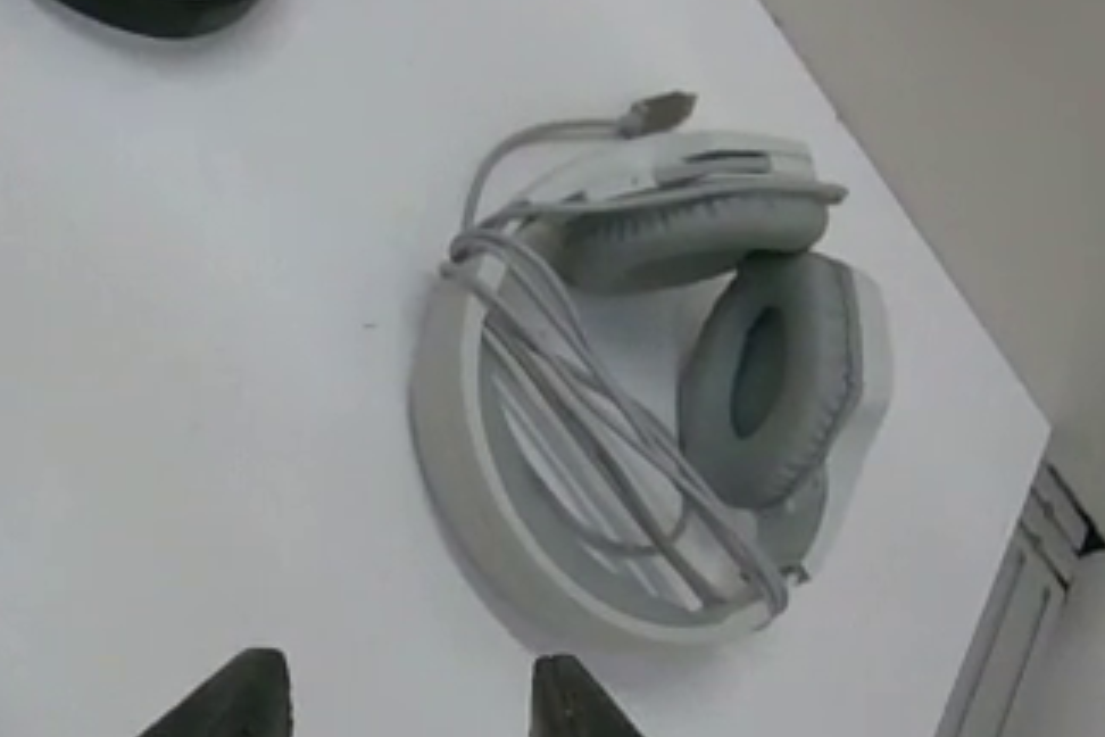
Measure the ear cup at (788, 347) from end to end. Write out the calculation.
Physical span: about 10.7 cm
Edges: (716, 492), (832, 260)
Span in the image = sqrt((832 - 716)^2 + (492 - 260)^2) = 259 px
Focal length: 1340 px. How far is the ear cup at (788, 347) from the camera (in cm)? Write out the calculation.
Distance = focal length * physical span / span in the image = 1340 * 10.7 / 259 = 55.4 cm
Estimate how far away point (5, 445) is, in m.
0.417
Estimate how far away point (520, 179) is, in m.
0.578
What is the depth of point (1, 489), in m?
0.413
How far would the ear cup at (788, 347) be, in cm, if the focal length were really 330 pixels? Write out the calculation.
Distance = focal length * physical span / span in the image = 330 * 10.7 / 259 = 13.6 cm
